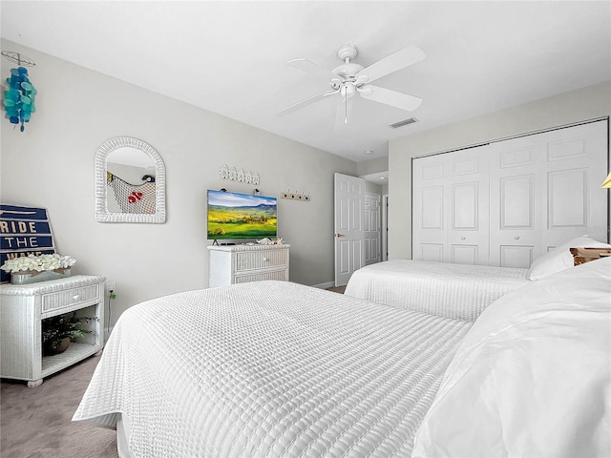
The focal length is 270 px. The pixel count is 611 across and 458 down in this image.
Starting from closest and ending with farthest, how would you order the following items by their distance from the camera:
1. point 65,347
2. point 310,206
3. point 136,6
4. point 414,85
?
point 136,6, point 65,347, point 414,85, point 310,206

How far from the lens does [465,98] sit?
10.1 feet

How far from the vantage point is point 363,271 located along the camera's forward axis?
2.59 m

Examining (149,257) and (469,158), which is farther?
(469,158)

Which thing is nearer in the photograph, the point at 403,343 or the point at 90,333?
the point at 403,343

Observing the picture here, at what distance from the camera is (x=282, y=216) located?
4.28 m

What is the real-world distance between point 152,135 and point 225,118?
98 centimetres

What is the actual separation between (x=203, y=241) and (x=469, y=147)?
3705 mm

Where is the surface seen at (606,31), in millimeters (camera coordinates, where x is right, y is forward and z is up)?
(2255, 2043, 1476)

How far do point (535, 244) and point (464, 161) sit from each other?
1.33 meters

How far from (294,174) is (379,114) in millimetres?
1601

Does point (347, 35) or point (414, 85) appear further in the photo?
point (414, 85)

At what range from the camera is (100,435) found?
142 centimetres

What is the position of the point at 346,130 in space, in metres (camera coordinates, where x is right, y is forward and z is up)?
(0.59, 3.97, 1.44)

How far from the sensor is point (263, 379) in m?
0.69

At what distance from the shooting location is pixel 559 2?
1771 mm

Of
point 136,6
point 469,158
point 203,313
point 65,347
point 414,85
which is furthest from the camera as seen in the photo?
point 469,158

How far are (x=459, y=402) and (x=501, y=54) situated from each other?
2.93m

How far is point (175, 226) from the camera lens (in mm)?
3098

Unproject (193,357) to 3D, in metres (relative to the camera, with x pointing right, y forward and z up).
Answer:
(-0.33, 0.81, -0.38)

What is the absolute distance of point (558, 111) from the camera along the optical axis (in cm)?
303

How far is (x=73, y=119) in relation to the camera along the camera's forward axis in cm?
243

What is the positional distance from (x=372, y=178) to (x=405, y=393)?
18.3ft
